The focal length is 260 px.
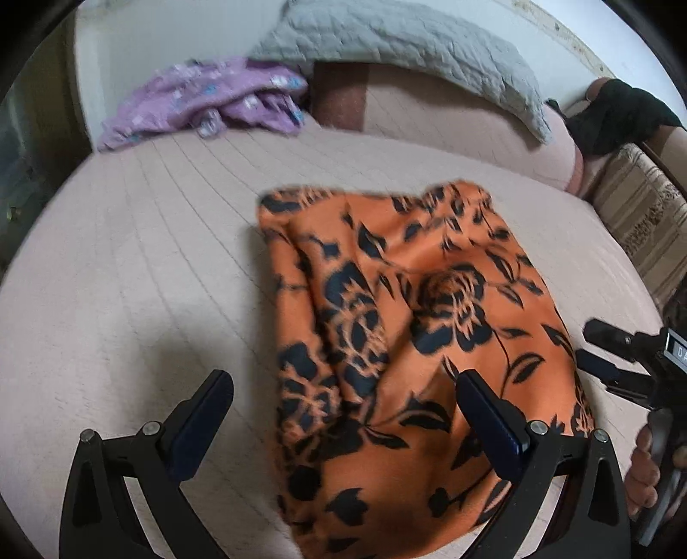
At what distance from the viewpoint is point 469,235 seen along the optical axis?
21.2 cm

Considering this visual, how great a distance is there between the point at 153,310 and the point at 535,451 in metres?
0.240

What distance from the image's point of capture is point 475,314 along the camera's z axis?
5.44 inches

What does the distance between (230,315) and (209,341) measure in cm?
2.5

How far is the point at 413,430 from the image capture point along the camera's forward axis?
98mm

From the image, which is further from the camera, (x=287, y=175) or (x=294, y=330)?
(x=287, y=175)

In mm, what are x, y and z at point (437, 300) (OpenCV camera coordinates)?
(51, 3, 136)

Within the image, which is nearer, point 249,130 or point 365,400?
point 365,400

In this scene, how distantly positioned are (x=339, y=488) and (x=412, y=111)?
1.843 feet

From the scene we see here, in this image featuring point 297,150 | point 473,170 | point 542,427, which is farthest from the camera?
point 473,170

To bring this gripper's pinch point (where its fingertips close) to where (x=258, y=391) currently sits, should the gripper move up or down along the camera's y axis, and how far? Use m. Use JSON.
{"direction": "down", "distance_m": 0.025}

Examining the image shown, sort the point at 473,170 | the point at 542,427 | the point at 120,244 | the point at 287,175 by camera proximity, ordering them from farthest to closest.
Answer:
1. the point at 473,170
2. the point at 287,175
3. the point at 120,244
4. the point at 542,427

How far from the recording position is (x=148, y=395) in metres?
0.132

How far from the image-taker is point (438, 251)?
0.197 metres

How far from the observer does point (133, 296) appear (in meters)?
0.171

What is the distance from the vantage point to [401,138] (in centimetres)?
45.5

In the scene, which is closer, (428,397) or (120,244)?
(428,397)

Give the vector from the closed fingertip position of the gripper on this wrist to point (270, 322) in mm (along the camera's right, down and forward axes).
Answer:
(-50, -16, 49)

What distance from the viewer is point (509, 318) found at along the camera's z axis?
14.4 centimetres

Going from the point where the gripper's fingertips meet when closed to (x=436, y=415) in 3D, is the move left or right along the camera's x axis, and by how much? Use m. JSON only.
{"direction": "right", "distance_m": 0.042}

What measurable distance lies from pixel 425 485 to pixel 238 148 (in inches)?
16.55

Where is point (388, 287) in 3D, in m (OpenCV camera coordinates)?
(0.026, -0.005, 0.149)

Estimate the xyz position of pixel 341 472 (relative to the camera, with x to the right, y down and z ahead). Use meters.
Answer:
(0.000, 0.063, 0.079)

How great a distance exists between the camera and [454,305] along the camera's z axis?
133 mm

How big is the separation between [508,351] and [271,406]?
14.4 centimetres

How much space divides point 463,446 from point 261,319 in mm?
148

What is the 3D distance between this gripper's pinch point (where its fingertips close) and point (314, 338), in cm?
2.1
